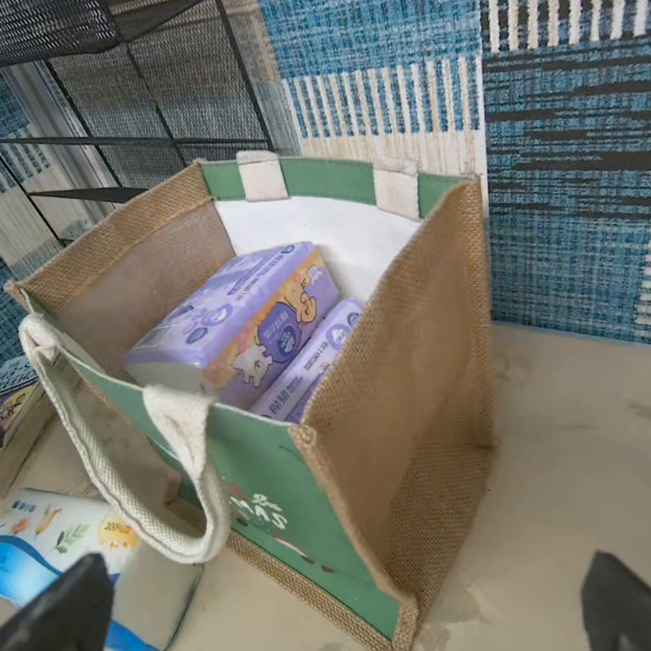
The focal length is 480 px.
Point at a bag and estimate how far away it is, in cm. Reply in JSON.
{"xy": [343, 498], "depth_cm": 20.6}
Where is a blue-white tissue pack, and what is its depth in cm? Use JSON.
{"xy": [53, 527], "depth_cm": 34.5}
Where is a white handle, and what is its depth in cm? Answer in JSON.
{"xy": [177, 409], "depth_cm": 19.7}
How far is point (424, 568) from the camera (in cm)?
33.8
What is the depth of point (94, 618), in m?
0.090
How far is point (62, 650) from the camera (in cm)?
8.1
